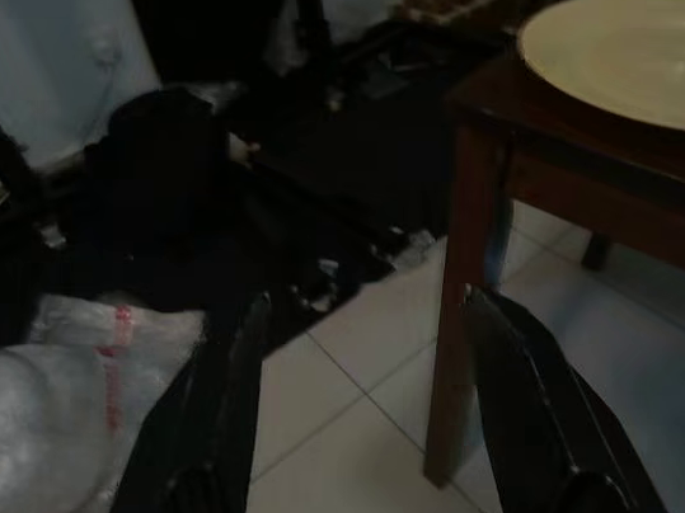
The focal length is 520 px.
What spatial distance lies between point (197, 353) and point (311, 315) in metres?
1.00

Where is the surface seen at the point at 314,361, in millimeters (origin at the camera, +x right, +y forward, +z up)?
(-54, 1015, -202)

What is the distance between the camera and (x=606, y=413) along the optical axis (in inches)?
3.08

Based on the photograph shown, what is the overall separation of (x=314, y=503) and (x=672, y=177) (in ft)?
2.38

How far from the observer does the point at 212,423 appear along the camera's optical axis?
7.3 centimetres

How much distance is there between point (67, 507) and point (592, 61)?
0.81 metres

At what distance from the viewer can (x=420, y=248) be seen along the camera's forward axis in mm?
1144

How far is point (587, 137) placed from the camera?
32.8 cm

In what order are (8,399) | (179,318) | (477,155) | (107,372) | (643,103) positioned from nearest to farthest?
(643,103), (477,155), (8,399), (107,372), (179,318)

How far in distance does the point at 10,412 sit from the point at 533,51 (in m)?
0.77

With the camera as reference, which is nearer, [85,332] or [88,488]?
[88,488]

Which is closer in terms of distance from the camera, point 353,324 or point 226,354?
point 226,354

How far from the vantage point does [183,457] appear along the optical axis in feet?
0.23

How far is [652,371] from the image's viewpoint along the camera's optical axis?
0.91 m

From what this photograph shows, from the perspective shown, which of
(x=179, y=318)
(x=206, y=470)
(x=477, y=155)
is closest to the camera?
(x=206, y=470)

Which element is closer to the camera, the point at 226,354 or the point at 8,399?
the point at 226,354

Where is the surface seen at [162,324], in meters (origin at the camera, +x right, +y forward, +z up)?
(-0.363, 1.049, -0.137)

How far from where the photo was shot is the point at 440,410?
2.333ft

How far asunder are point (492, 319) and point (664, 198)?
0.27 metres

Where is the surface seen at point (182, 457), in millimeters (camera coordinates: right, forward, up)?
(-21, 70, -27)

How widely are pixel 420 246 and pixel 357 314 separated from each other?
0.670ft

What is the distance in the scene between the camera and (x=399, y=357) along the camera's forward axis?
98.9 cm

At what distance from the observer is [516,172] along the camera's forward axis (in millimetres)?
387
